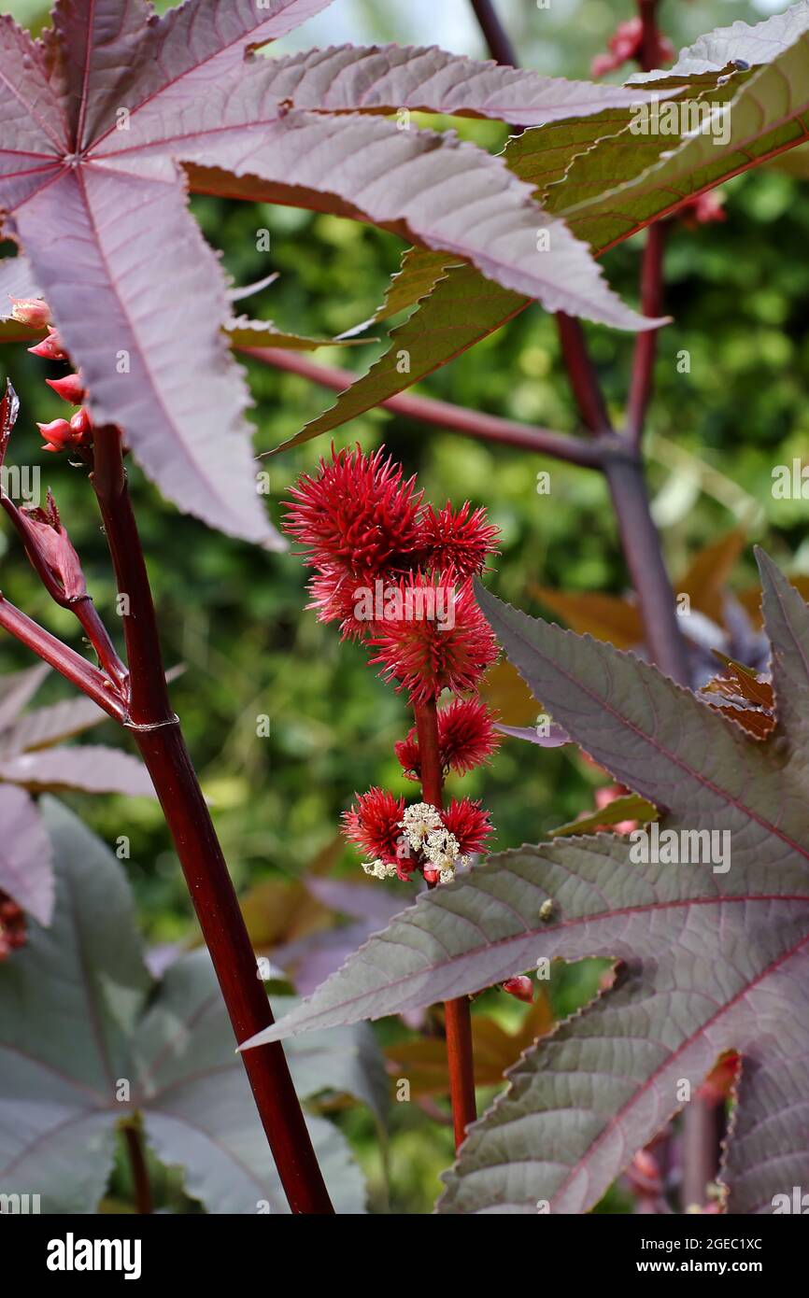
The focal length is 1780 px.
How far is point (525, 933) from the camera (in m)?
0.376
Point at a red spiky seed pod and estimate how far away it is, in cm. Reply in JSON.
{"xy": [356, 515], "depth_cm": 38.9}
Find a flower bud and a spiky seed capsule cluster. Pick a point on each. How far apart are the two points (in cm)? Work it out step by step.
Flower bud: at (55, 546), depth ~ 40.0 cm
Spiky seed capsule cluster: at (404, 638), depth ~ 38.6 cm
Difference across the image ~ 8.1 cm
Depth difference = 40.0 - 38.6 = 1.4 cm
Distance = sqrt(difference across the image**2 + depth difference**2) = sqrt(8.1**2 + 1.4**2) = 8.2 cm
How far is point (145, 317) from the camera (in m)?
0.338
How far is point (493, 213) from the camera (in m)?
0.344
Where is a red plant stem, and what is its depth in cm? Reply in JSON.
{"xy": [203, 842], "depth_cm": 38.3}
